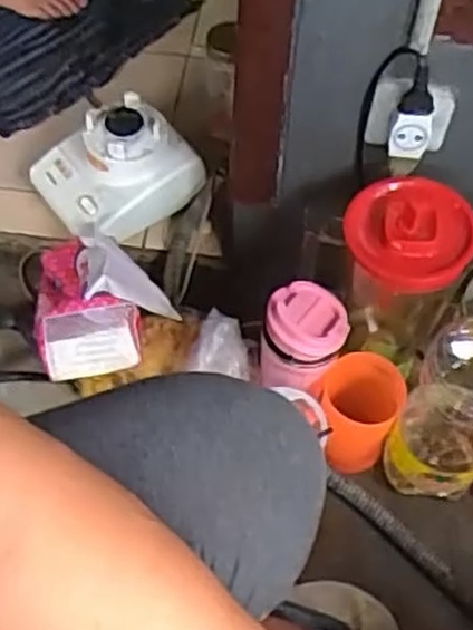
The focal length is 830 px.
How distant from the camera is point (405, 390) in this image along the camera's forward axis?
2.827ft

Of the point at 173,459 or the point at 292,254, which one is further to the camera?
the point at 292,254

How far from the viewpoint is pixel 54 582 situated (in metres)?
0.339

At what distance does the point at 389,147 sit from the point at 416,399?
0.272m

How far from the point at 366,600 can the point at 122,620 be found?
533 millimetres

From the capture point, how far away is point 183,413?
0.433 metres

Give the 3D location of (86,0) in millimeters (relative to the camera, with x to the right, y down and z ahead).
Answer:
(-211, -445, 1183)

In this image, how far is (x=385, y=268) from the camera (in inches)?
30.63

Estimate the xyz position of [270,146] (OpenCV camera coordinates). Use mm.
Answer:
(36, -175, 859)

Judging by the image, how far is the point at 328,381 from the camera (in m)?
0.873

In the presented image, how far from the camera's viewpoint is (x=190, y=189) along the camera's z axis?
0.989m

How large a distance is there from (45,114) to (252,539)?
0.828m

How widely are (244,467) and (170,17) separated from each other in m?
0.940

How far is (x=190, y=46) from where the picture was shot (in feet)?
3.880

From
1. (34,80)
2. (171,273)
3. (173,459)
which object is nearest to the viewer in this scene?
(173,459)

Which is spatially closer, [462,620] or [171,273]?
[462,620]

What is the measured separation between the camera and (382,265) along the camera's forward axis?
778 mm

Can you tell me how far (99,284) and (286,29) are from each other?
1.002ft

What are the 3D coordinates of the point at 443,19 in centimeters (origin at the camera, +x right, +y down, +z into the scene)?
(17.5, -25.0, 69.2)

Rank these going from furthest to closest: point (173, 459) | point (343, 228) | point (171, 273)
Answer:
point (171, 273) → point (343, 228) → point (173, 459)

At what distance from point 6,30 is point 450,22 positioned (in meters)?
0.714

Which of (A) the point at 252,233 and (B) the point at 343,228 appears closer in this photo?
(B) the point at 343,228

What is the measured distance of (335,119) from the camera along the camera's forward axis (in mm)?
802
